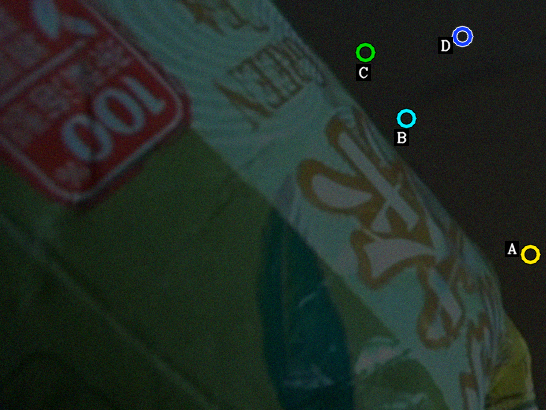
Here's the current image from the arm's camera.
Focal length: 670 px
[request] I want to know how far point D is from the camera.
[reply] About 18.0 cm
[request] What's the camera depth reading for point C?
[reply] About 18.8 cm
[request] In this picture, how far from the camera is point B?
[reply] About 19.7 cm
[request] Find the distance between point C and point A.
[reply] About 9.3 cm
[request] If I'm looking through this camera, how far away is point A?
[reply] About 22.1 cm
